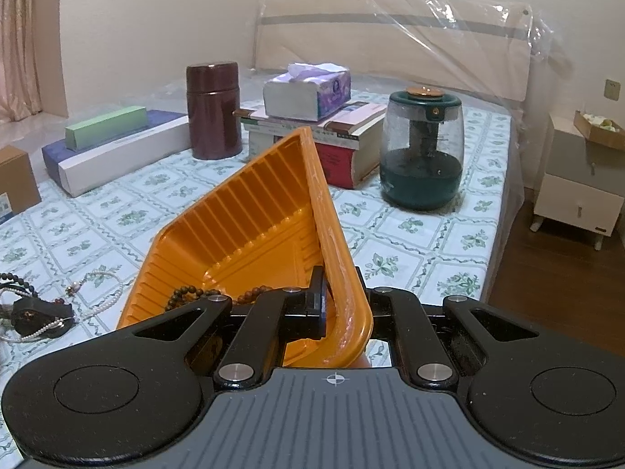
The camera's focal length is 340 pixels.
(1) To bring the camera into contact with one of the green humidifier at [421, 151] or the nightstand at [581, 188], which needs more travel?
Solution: the nightstand
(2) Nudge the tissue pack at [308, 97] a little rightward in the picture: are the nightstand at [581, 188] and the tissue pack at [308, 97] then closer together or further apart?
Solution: closer together
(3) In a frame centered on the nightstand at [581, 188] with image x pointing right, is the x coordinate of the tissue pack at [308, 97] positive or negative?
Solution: negative
